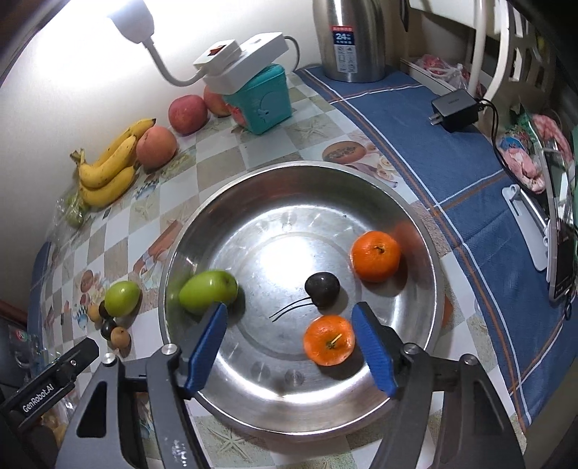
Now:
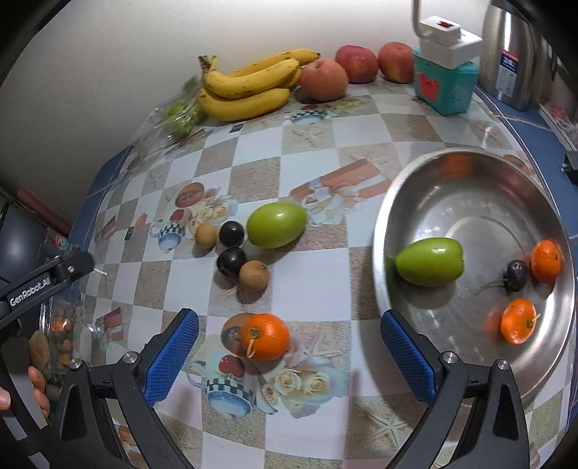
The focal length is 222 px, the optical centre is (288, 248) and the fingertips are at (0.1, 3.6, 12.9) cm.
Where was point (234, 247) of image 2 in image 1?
[108, 319]
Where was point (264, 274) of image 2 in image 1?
[123, 335]
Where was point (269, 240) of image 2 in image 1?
[120, 311]
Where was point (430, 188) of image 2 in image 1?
[223, 226]
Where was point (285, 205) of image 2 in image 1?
[125, 281]
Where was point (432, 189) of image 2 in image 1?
[225, 226]
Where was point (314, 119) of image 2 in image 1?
[149, 190]
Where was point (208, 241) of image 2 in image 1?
[96, 318]
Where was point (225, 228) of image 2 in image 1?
[101, 306]
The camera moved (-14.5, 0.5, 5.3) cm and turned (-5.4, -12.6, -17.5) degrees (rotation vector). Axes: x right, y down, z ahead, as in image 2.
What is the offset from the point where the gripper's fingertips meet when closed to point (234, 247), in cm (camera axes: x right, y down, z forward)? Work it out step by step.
In image 1: (108, 319)
Lens distortion: too large to triangulate
Depth by eye: about 19.9 cm
Right of the camera = (x - centre x) * depth / focal length = (234 - 288) * 19.9 / 222 = -4.8 cm
Down from the camera = (y - centre y) * depth / focal length = (247 - 248) * 19.9 / 222 = -0.1 cm
From the fingertips = (right, down, depth) - fingertips = (-4.8, -0.1, 19.9) - (0.1, 3.6, 12.9) = (-4.9, -3.7, 7.0) cm
If I closed now, would that point be between the fingertips? no
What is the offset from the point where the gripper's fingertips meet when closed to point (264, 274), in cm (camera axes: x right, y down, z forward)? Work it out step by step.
In image 1: (123, 335)
Lens distortion: too large to triangulate
Depth by eye: about 18.2 cm
Right of the camera = (x - centre x) * depth / focal length = (264 - 288) * 18.2 / 222 = -2.0 cm
Down from the camera = (y - centre y) * depth / focal length = (274 - 248) * 18.2 / 222 = 2.1 cm
From the fingertips = (right, down, depth) - fingertips = (-2.0, 2.1, 18.2) - (0.1, 3.6, 12.9) = (-2.1, -1.5, 5.3) cm
If I closed now, would that point be between the fingertips? no
